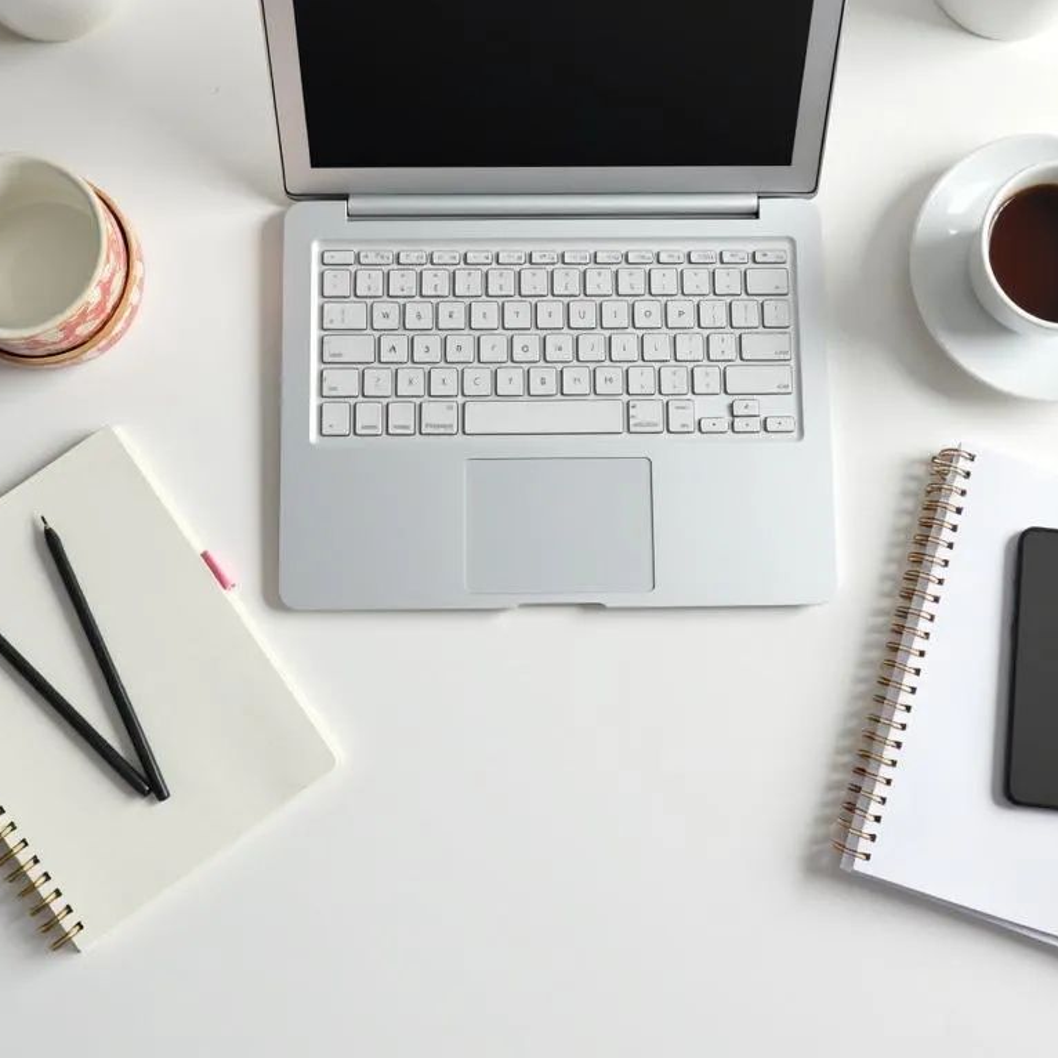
(1) How much length does the laptop keyboard have (m)? Return JSON.
Solution: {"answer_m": 0.3}
(2) Tell me the distance between the laptop at x=555, y=218 and the black pencil at x=104, y=662. Answer in m. Return JSON.
Solution: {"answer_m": 0.4}
(3) What's the camera depth reading for the laptop keyboard (m)? Return JSON.
Solution: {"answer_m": 1.2}
